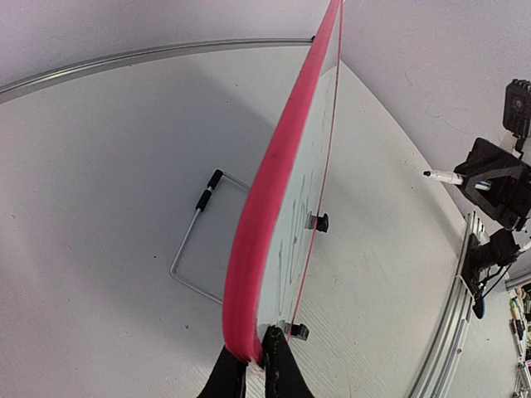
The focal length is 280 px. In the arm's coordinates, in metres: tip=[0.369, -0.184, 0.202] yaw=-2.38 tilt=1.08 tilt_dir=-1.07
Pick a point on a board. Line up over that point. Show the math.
Board: pixel (253, 307)
Where the gripper would land: (171, 345)
Gap right in the image ≈ -0.024 m, ignoring height (the point only appears right of the landing spot because of the viewpoint)
Gap up in the image ≈ 0.002 m
Image right, in the arm's axes = (cos(yaw), sin(yaw)) = (cos(-2.38), sin(-2.38)) = (-0.724, -0.690)
Image up, in the arm's axes = (-sin(yaw), cos(yaw)) = (0.690, -0.724)
Move = gap right × image right + gap up × image up = -0.024 × (-0.724, -0.690) + 0.002 × (0.690, -0.724) = (0.019, 0.015) m
New position = tip + move = (0.369, -0.184) + (0.019, 0.015) = (0.388, -0.169) m
Length of the move = √(0.019² + 0.015²) = 0.024 m
Lined up already (within 0.02 m)? 0.024 ≥ 0.02, so no
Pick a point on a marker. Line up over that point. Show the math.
Marker: pixel (449, 177)
Where the gripper would land: (171, 345)
Gap right in the image ≈ 0.164 m
Gap up in the image ≈ 0.113 m
Image right, in the arm's axes = (cos(yaw), sin(yaw)) = (cos(-2.38), sin(-2.38)) = (-0.724, -0.690)
Image up, in the arm's axes = (-sin(yaw), cos(yaw)) = (0.690, -0.724)
Move = gap right × image right + gap up × image up = 0.164 × (-0.724, -0.690) + 0.113 × (0.690, -0.724) = (-0.041, -0.195) m
New position = tip + move = (0.369, -0.184) + (-0.041, -0.195) = (0.328, -0.379) m
Length of the move = √((-0.041)² + (-0.195)²) = 0.199 m
Lined up already (within 0.02 m)? 0.199 ≥ 0.02, so no
